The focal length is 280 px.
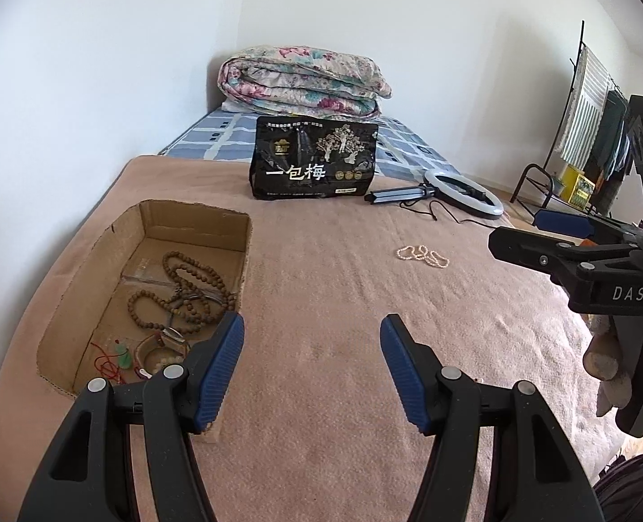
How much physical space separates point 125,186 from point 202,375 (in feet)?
1.716

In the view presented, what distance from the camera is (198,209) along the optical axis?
32.0cm

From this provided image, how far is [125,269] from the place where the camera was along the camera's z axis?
0.283 m

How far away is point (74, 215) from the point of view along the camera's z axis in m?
0.319

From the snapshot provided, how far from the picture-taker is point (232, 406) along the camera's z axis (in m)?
0.215

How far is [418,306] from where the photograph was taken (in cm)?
34.9

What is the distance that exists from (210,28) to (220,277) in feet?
3.445

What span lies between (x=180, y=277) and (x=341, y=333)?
0.197 m

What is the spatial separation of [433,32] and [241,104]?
1.281m

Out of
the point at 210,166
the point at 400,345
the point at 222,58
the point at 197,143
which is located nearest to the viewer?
the point at 400,345

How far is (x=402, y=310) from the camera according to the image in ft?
1.116

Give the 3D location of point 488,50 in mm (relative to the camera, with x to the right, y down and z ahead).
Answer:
(1160, -1394, 1194)

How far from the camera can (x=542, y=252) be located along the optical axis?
10.5 cm

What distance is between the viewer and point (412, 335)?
12.24 inches

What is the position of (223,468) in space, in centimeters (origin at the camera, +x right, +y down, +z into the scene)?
(-7.8, 17.3, 17.1)

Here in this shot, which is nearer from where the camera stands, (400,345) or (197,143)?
(400,345)

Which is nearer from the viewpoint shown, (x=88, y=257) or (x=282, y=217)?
(x=88, y=257)

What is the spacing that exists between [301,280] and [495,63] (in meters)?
2.062

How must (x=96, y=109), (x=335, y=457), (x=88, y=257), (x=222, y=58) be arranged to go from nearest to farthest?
(x=335, y=457) < (x=88, y=257) < (x=96, y=109) < (x=222, y=58)

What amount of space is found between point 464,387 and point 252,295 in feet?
0.908

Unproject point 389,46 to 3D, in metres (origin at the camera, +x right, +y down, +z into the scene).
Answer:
(0.420, -1.247, 1.228)

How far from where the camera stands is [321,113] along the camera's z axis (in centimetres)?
108.1

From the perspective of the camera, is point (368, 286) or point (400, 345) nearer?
point (400, 345)
